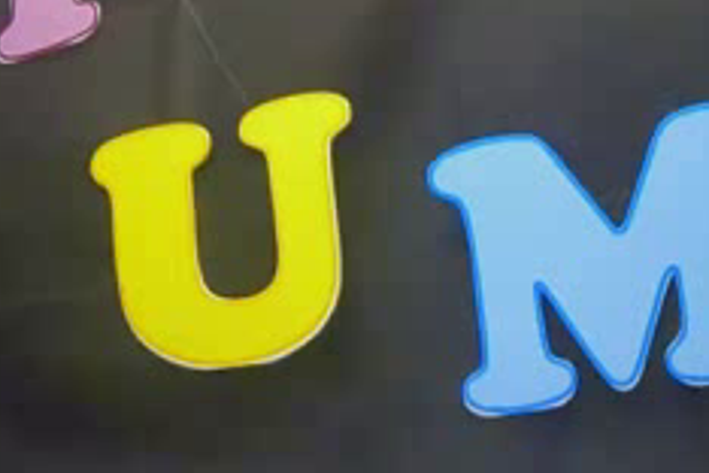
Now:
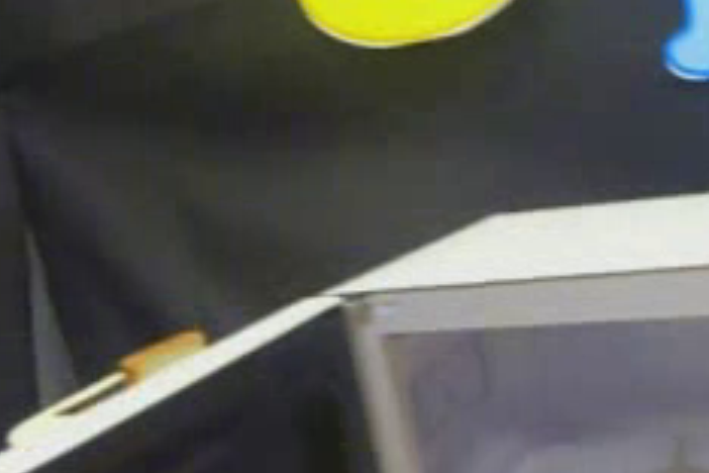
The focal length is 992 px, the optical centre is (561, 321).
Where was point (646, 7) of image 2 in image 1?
[446, 344]
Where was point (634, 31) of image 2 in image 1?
[434, 366]
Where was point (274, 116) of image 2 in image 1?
[101, 413]
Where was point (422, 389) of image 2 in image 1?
out of view
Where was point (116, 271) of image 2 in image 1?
out of view
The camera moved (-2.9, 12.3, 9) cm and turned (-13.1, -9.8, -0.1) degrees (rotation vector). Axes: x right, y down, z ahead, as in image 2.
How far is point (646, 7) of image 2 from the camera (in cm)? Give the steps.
Same point in image 1: (446, 344)
Lens distortion: too large to triangulate
Depth ≈ 86.6 cm
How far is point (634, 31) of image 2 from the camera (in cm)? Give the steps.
Same point in image 1: (434, 366)
Lens distortion: too large to triangulate
Depth ≈ 87.4 cm
